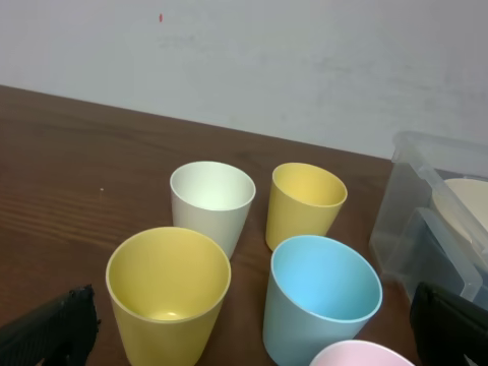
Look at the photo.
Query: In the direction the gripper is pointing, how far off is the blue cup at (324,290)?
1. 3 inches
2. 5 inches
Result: 2
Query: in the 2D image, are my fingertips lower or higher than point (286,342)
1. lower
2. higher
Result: 2
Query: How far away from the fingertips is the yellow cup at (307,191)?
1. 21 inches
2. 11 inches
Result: 2
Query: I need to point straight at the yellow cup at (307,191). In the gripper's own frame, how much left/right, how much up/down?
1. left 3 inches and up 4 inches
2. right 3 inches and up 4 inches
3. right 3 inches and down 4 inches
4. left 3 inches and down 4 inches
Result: 3
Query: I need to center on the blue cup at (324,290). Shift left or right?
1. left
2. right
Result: 2
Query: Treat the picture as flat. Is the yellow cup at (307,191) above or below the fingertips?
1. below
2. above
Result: 2
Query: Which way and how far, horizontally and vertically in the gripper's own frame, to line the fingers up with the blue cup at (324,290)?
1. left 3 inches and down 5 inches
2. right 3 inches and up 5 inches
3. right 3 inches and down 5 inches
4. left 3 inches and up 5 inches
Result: 3
